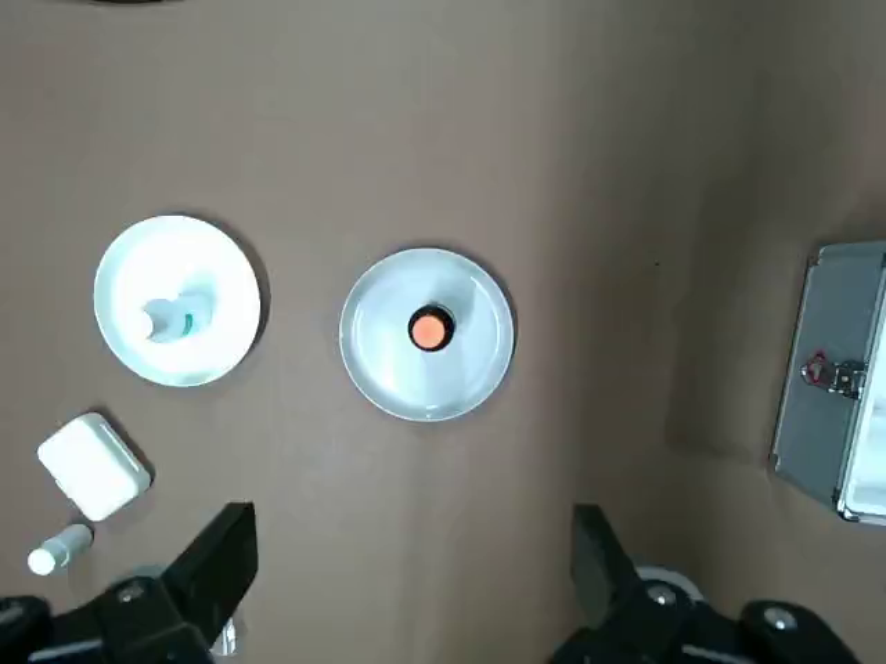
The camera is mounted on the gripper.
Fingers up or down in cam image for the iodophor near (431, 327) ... up
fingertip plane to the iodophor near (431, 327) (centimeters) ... 33.4
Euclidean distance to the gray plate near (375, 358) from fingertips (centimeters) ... 43.9
